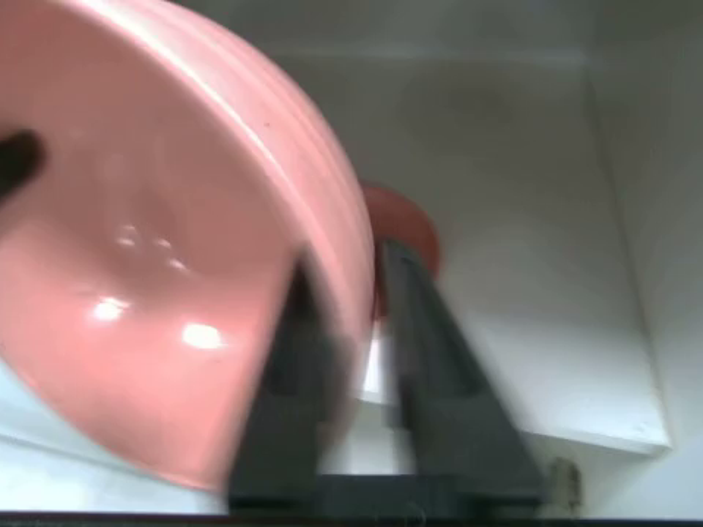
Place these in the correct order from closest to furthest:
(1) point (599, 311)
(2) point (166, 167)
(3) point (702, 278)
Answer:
1. (2) point (166, 167)
2. (3) point (702, 278)
3. (1) point (599, 311)

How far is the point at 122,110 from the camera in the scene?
0.131 metres

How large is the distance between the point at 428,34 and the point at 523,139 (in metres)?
0.207

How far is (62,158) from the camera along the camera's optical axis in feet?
0.469

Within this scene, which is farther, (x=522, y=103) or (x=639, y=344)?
(x=522, y=103)

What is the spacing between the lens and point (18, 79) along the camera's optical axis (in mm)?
124

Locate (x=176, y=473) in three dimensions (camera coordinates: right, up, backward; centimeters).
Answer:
(-5.4, -6.5, -14.2)

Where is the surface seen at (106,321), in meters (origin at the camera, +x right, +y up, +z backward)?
(-0.084, -0.020, -0.157)

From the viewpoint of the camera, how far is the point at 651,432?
32.1 cm

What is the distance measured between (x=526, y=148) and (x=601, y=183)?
0.087 meters

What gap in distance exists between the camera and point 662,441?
316 mm

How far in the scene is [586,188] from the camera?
487 mm

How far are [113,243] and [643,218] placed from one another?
0.389m

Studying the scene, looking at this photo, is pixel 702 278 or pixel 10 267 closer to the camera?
pixel 10 267

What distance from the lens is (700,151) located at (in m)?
0.308

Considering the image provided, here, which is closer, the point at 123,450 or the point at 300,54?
the point at 123,450

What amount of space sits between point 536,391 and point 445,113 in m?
0.367

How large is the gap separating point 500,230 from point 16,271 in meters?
0.395

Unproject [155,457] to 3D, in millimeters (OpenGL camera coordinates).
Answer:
(-62, -61, -145)

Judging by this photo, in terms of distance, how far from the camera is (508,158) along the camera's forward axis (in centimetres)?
52.4

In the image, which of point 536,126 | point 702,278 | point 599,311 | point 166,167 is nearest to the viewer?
point 166,167

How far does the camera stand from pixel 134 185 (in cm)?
14.8

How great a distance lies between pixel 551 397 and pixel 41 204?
0.329m
